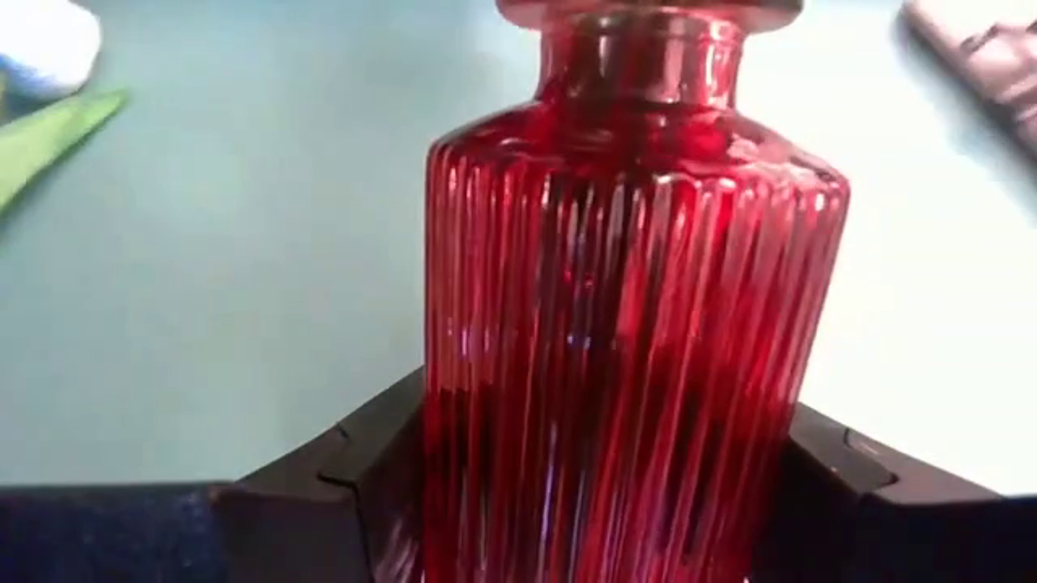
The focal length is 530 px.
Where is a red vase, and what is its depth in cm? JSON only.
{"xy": [635, 217], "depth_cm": 5.6}
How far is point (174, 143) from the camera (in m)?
0.236
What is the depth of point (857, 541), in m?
0.061
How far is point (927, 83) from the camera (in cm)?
41.6
